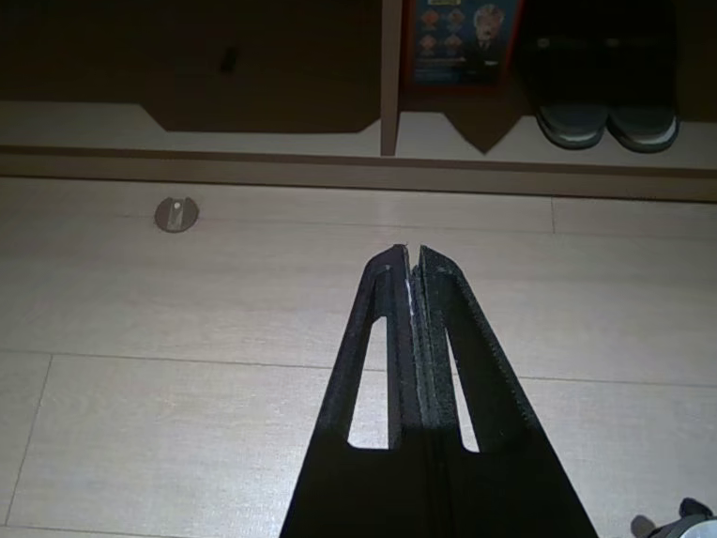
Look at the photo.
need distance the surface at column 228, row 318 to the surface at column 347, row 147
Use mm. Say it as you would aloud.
Two hundred fifty-nine millimetres

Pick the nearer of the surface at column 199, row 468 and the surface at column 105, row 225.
The surface at column 199, row 468

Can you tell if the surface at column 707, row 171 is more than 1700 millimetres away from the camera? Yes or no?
No

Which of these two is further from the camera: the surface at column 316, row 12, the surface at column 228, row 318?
The surface at column 316, row 12

